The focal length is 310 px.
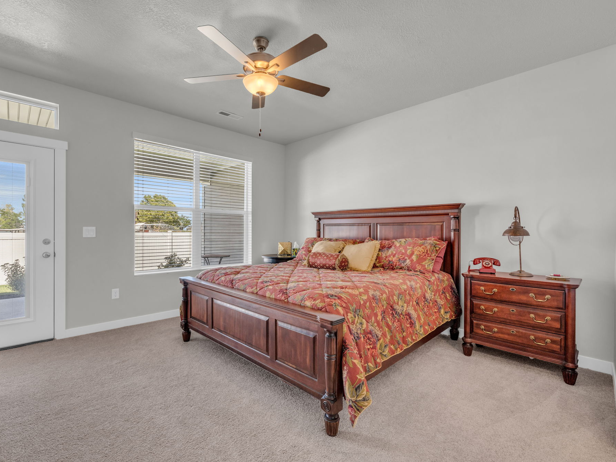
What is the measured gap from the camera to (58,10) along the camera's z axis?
6.91ft

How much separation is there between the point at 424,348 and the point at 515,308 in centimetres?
90

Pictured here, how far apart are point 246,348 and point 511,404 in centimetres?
187

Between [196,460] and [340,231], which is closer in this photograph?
[196,460]

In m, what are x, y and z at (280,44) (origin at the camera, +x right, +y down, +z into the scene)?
(-0.23, -1.54, 2.57)

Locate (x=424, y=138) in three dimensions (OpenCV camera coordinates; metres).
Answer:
(1.38, -1.10, 3.79)

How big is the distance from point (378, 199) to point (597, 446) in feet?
9.77

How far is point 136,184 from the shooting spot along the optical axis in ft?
12.6

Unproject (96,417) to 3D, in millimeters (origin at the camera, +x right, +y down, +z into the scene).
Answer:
(-1325, 1167, 1874)

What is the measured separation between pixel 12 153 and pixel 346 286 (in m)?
3.46

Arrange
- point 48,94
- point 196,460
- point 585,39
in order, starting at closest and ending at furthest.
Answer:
point 196,460, point 585,39, point 48,94

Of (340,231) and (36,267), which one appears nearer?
(36,267)

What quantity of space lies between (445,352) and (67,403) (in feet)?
10.2

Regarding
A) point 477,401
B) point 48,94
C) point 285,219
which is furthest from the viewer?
point 285,219

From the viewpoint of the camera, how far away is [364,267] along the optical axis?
11.0 ft

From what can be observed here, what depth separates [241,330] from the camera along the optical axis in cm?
246

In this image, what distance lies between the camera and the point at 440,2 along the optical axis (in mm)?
2173

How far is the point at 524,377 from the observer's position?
101 inches

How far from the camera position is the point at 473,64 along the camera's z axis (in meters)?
2.95

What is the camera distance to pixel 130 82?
317 cm

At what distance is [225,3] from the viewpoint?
6.91 feet

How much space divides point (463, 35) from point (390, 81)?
82cm

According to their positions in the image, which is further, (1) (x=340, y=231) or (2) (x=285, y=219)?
(2) (x=285, y=219)
